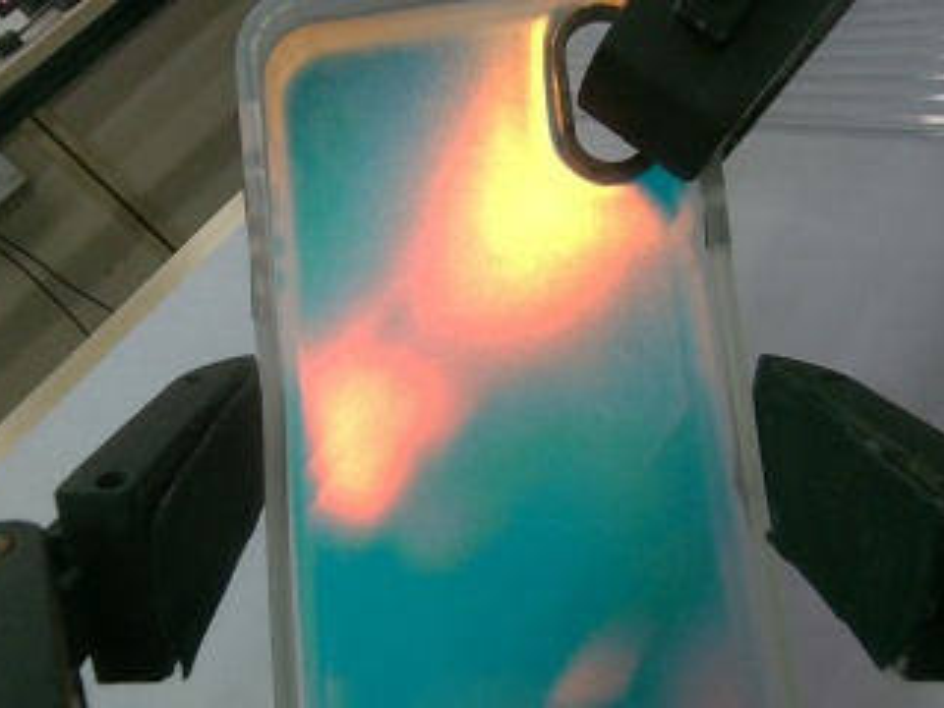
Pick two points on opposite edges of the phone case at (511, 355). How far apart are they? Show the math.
True size ≈ 6.4 cm
Edge pixels: (262, 370), (719, 343)
Apparent size = sqrt((719 - 262)^2 + (370 - 343)^2) = 458 px
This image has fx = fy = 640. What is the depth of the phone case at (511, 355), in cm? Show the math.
Depth = focal length * true size / apparent size = 640 * 6.4 / 458 = 8.9 cm
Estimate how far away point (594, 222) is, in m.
0.096
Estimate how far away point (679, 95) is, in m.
0.079
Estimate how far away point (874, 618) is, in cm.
6.5
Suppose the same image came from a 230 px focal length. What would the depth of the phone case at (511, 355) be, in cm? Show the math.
Depth = focal length * true size / apparent size = 230 * 6.4 / 458 = 3.2 cm
